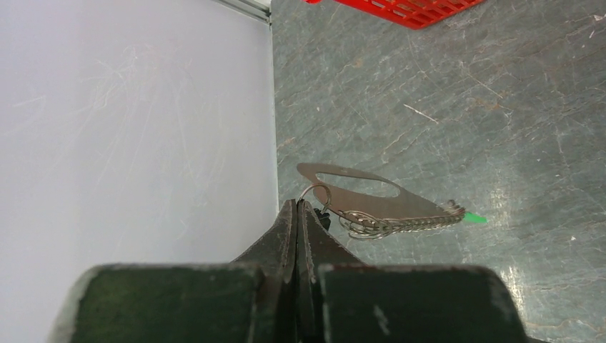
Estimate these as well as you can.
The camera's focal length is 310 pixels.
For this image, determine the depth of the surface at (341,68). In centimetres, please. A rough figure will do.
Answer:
61 cm
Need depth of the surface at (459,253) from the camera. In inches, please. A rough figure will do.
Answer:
17 in
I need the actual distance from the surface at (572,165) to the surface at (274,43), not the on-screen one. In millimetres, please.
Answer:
655 mm
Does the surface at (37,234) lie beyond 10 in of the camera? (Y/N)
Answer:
Y
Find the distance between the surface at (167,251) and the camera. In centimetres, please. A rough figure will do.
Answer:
63 cm
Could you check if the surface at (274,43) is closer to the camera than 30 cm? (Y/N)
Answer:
N
